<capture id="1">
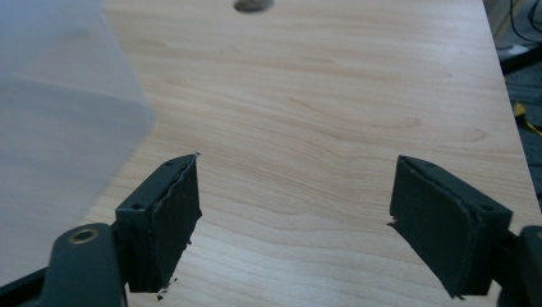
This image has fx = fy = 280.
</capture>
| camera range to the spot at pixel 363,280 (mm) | 140 |
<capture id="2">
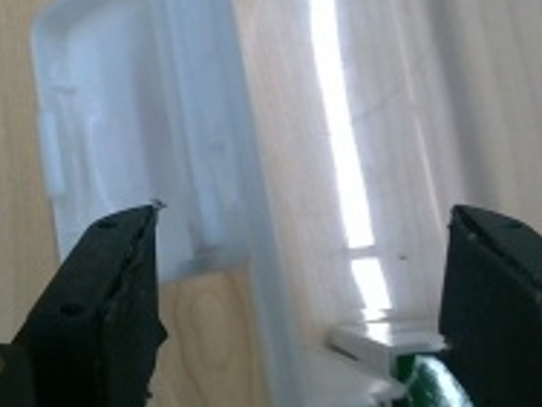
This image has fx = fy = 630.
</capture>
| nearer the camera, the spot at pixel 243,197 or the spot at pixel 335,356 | spot at pixel 243,197 |
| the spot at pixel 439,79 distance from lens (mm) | 213 |
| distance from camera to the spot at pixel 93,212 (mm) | 140 |
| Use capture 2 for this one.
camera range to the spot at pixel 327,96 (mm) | 209 |
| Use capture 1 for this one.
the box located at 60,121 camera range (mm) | 149 |
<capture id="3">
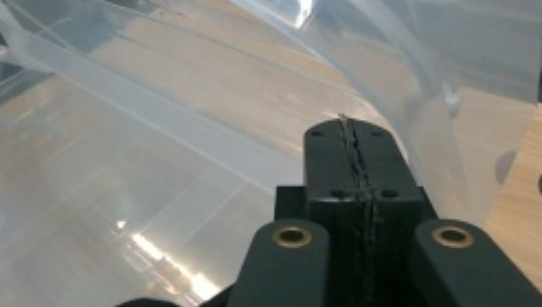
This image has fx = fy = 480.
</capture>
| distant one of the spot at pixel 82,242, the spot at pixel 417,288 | spot at pixel 82,242 |
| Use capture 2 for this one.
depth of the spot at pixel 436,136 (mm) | 210 |
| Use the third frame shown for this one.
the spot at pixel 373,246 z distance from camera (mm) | 81 |
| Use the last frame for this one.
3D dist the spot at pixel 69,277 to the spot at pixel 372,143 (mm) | 306 |
